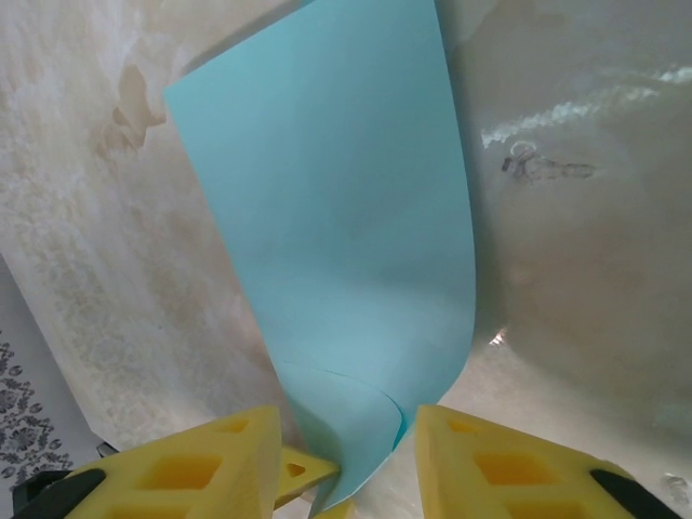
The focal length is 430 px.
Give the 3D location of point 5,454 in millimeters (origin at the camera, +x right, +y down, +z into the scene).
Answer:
(-445, 248, 550)

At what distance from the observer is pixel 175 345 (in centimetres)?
24.3

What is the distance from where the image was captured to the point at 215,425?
8.0cm

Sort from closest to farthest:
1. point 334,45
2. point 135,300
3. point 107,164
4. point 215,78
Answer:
1. point 334,45
2. point 215,78
3. point 107,164
4. point 135,300

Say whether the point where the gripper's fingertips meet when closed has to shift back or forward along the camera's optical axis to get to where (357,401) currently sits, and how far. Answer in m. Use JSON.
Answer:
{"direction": "forward", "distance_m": 0.051}

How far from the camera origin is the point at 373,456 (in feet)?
0.486

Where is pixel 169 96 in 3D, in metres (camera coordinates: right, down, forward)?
(-0.062, -0.059, 0.149)

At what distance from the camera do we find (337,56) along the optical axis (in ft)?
0.319

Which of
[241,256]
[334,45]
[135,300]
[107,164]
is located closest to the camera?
[334,45]

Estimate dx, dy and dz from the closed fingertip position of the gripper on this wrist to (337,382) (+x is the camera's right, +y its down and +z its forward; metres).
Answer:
(-0.004, 0.005, 0.054)

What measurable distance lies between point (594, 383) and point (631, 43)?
0.208 feet

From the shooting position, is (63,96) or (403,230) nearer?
(403,230)

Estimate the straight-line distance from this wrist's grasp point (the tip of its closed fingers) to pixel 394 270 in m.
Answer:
0.040

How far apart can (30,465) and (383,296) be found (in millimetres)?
676

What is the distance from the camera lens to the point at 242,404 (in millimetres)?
212

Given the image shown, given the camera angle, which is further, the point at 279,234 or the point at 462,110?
the point at 279,234

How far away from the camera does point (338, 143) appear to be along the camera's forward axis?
107mm

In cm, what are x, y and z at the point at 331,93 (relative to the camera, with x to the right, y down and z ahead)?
(-0.4, -4.1, 10.2)

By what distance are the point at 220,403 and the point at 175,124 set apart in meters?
0.149

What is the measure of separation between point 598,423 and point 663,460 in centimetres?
1.2

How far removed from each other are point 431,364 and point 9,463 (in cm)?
67.9

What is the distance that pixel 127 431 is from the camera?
16.73 inches

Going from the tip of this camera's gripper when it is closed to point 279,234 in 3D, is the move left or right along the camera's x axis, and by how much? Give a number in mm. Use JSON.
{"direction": "left", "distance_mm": 22}

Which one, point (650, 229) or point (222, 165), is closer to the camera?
point (650, 229)

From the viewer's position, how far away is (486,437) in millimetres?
73

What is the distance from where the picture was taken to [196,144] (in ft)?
0.484

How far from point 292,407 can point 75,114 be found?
0.599 feet
